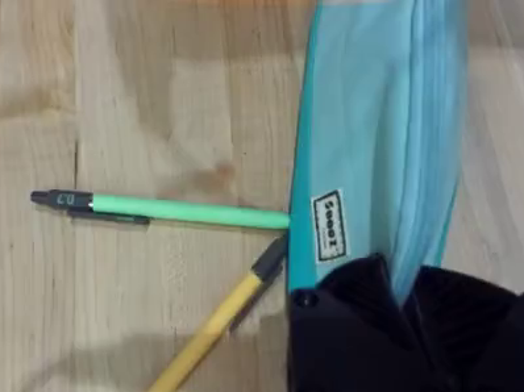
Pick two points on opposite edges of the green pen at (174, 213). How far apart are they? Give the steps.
Physical size ≈ 14.2 cm
Opposite edges: (31, 199), (287, 225)
Size in pixels = √((287 − 31)² + (225 − 199)²) = 257 px
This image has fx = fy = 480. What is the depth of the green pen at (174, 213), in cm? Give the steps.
Distance from the camera = focal length × physical size / size in pixels = 480 × 14.2 / 257 = 26.5 cm
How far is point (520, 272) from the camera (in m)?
0.274
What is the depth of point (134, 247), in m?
0.265
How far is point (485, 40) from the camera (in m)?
0.321
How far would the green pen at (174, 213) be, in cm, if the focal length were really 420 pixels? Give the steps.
Distance from the camera = focal length × physical size / size in pixels = 420 × 14.2 / 257 = 23.2 cm
